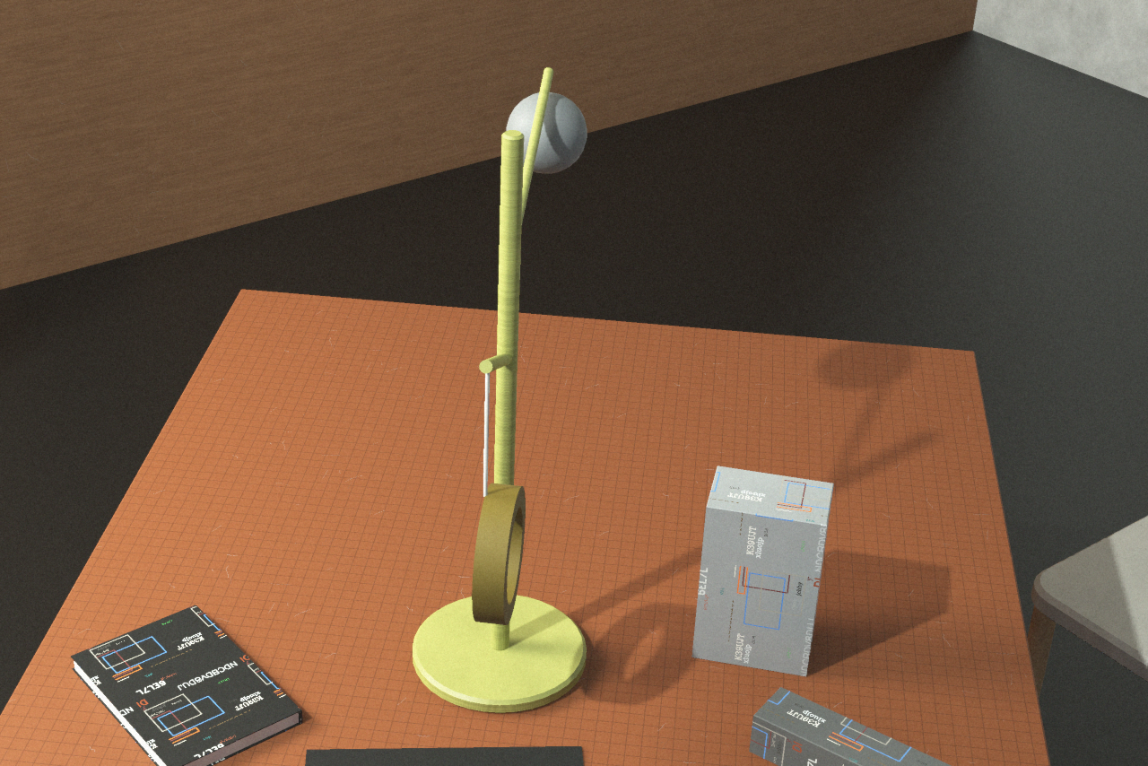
Tell me which of the book at (186, 691) and point (466, 265) sits nearer to the lens. The book at (186, 691)
Give the 3D distance separating the ball at (554, 133) and the book at (186, 691). 0.55 meters
Need depth of point (476, 709) from the camera. 1.49 meters
Which is closer to the camera if you compare the box at (760, 570) and point (986, 67)? The box at (760, 570)
I want the one farther from the camera, the ball at (554, 133) or point (369, 87). Point (369, 87)
